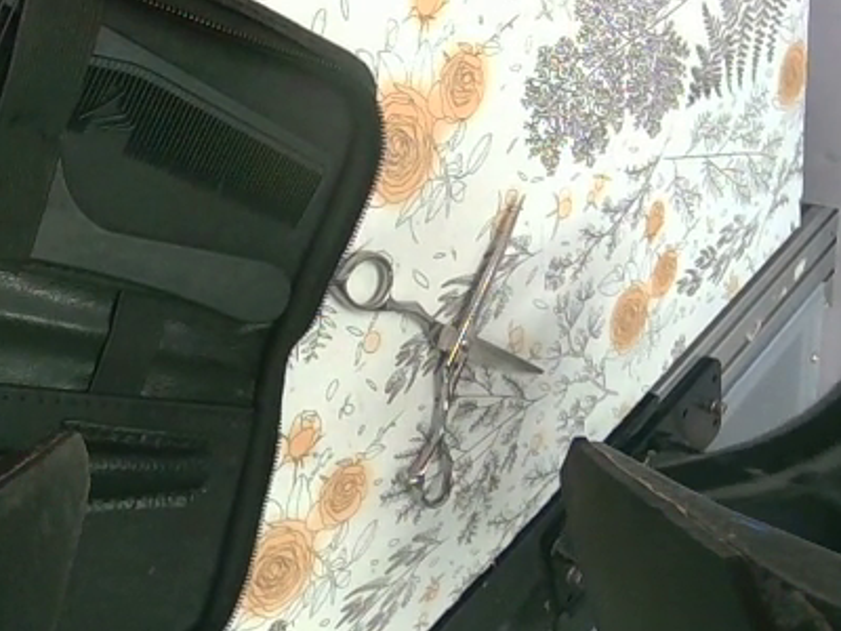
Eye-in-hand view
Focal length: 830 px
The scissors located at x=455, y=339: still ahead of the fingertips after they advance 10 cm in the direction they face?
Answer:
yes
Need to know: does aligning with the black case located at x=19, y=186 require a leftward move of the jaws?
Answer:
yes
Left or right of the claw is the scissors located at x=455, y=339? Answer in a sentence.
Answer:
It's right for the scissors located at x=455, y=339.
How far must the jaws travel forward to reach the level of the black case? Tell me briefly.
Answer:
Around 8.3 cm to go.
